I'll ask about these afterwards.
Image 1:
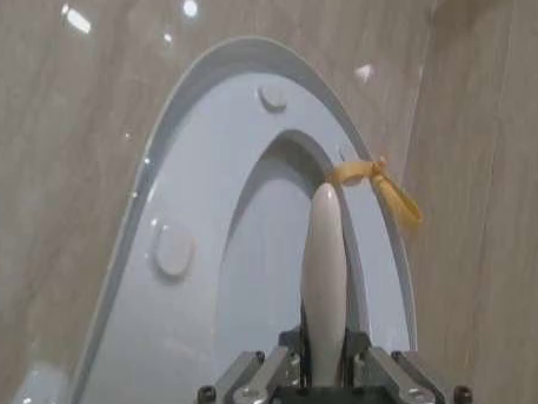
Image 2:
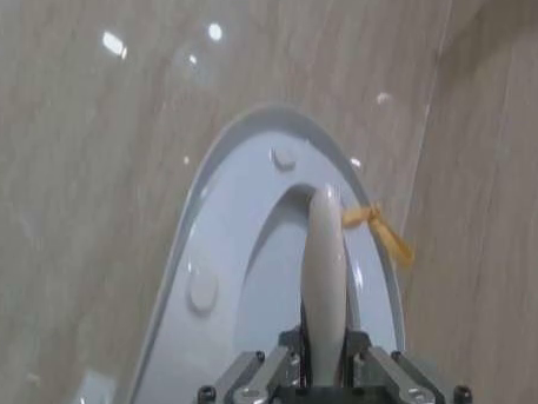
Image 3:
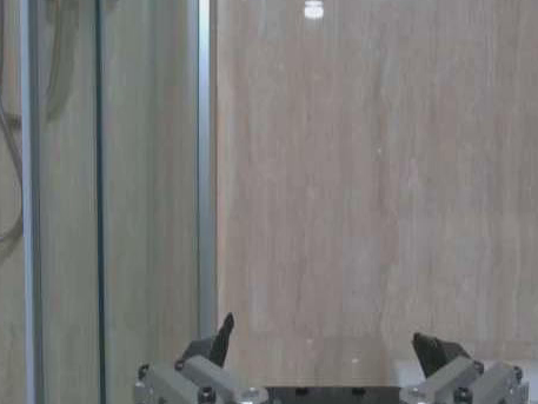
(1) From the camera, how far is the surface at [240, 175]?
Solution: 82.5 centimetres
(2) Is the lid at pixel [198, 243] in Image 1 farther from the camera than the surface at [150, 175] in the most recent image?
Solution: no
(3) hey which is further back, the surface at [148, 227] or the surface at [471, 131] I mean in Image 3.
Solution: the surface at [471, 131]
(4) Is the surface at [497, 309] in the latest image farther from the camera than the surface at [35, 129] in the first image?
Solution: yes
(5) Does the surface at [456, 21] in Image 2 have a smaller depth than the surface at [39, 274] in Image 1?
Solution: no
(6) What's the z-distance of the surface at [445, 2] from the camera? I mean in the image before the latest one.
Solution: 123.8 centimetres
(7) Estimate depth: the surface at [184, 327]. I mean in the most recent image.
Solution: 76.9 centimetres
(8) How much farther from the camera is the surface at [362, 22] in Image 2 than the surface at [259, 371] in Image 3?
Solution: 23.9 centimetres
